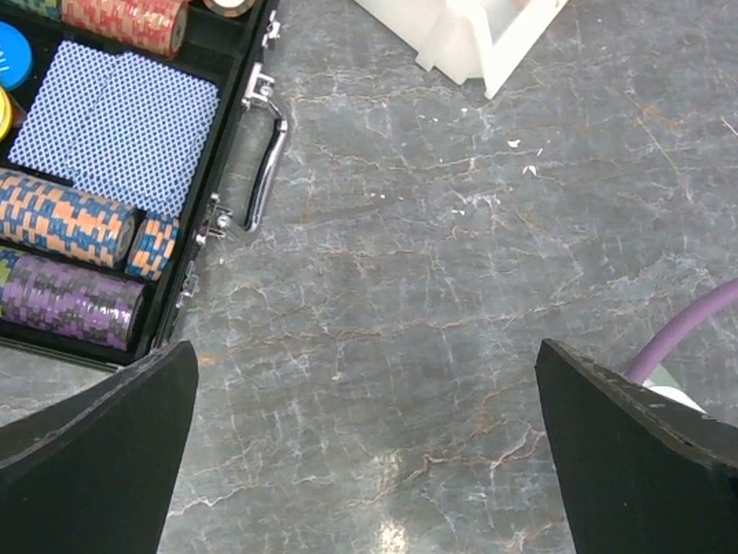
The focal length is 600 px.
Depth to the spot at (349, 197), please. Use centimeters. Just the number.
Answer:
42.1
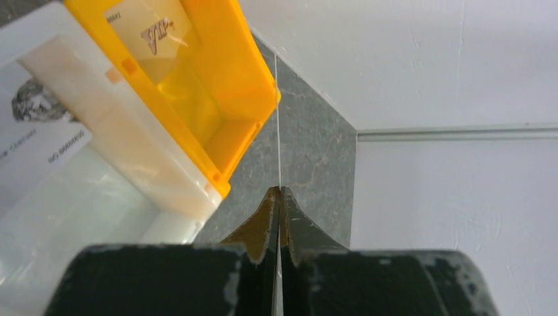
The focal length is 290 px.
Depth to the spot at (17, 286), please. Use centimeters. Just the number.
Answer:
16.6
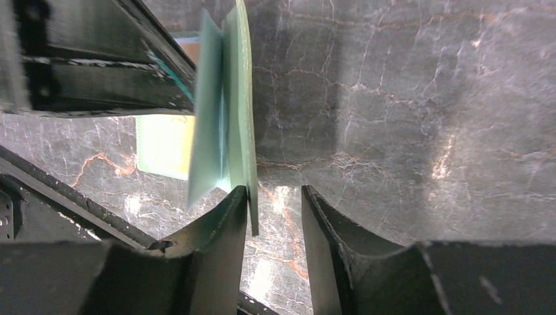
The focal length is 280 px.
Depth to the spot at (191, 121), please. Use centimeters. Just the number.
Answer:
19.3
